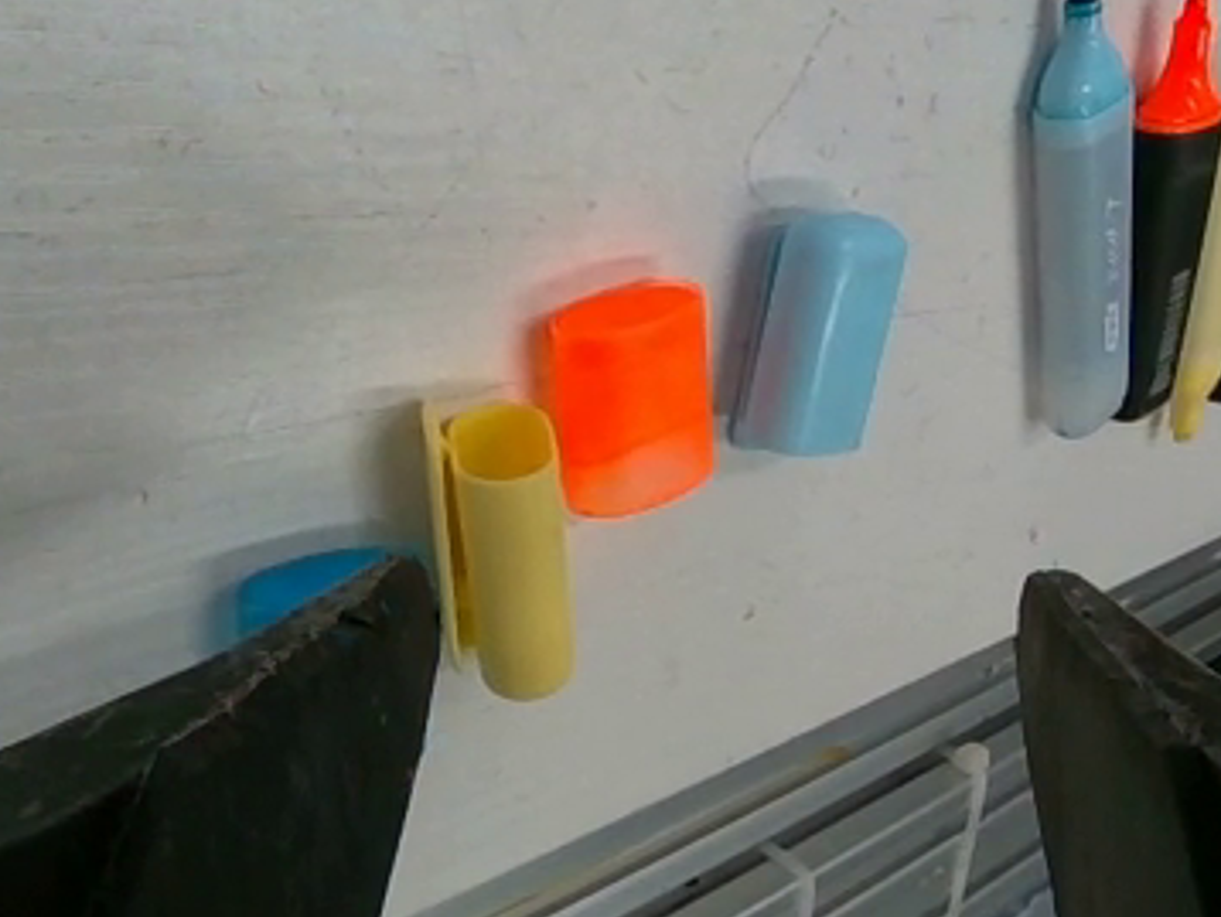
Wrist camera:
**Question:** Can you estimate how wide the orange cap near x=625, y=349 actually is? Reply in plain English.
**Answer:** Just about 1.0 inches.

